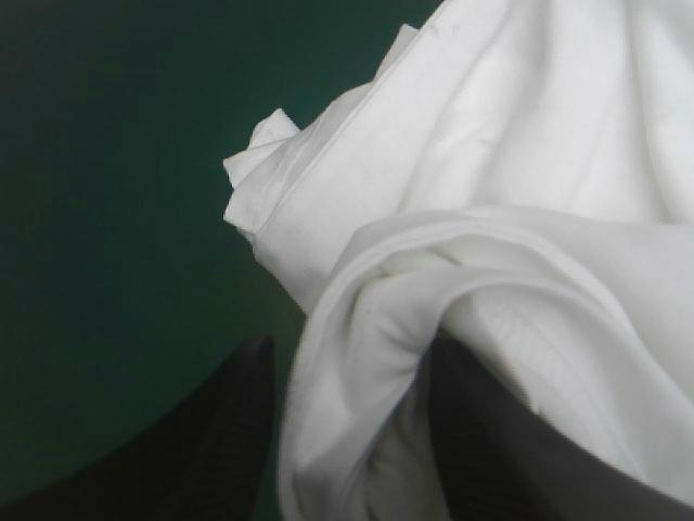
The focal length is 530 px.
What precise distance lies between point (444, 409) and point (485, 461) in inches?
0.99

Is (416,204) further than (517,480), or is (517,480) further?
(416,204)

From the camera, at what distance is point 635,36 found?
14.3 centimetres

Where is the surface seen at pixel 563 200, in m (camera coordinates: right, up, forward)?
(0.056, 0.009, 0.139)

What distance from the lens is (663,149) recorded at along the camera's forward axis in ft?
0.444

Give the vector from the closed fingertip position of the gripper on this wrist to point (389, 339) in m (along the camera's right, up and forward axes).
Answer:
(0.009, 0.008, 0.001)

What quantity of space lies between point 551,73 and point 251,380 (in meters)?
0.112

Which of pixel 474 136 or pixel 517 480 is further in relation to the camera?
pixel 474 136

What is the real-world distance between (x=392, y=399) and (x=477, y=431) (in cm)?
4.0

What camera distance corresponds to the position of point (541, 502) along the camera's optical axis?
6.3cm

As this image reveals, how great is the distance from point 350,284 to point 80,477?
0.071 meters

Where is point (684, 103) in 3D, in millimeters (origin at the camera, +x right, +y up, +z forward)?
(85, 33, 135)

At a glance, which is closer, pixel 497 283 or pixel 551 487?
pixel 551 487

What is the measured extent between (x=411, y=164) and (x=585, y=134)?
4.6 cm

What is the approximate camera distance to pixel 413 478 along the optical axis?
127 mm

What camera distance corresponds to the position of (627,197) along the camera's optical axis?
141mm

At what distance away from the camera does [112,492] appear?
64mm

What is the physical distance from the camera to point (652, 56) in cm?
13.9

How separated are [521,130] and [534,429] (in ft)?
0.286

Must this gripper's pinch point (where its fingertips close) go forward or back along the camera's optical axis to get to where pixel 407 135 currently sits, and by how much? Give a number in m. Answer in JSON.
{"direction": "forward", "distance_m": 0.030}

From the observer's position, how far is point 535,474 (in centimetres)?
7.0

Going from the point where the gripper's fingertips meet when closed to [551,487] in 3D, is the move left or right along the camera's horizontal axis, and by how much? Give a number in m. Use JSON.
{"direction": "right", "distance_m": 0.024}

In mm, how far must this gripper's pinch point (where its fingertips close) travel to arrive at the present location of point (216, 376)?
35

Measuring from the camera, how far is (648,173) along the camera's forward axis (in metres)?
0.140

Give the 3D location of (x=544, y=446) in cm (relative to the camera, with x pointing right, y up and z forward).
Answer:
(2.9, -3.0, 7.7)
